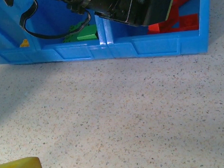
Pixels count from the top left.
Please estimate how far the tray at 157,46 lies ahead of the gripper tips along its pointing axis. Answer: 21.7 cm forward.
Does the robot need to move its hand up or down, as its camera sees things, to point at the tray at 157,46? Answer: Direction: up.
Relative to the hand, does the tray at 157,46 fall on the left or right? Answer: Should be right.
